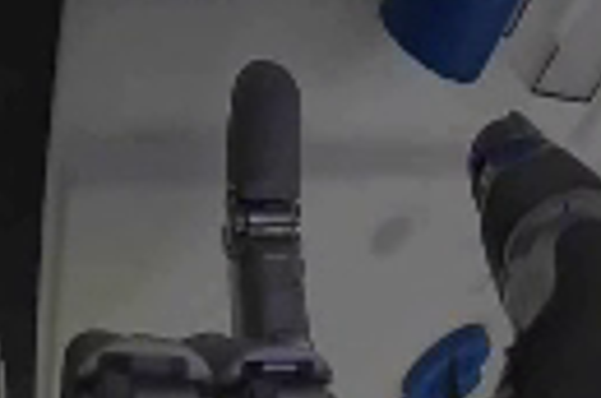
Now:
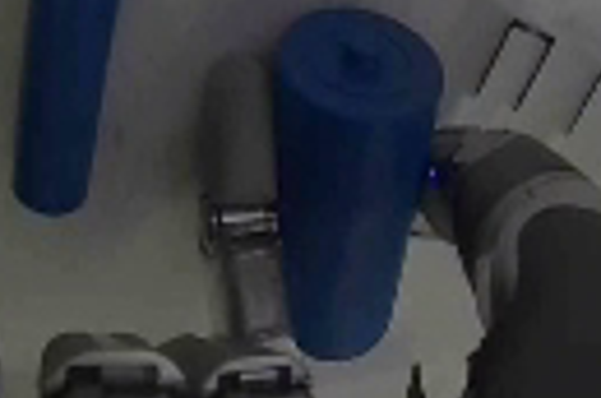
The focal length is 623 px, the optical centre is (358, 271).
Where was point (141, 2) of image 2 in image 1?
out of view
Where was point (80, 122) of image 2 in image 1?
out of view
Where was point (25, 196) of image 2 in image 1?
out of view
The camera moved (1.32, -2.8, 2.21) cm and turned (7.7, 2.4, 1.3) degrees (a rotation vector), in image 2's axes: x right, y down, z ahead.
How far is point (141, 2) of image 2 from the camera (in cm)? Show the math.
In image 1: out of view, so can't triangulate
Depth: about 9.5 cm
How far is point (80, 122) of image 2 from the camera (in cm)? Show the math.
In image 1: out of view, so can't triangulate
Depth: about 9.1 cm
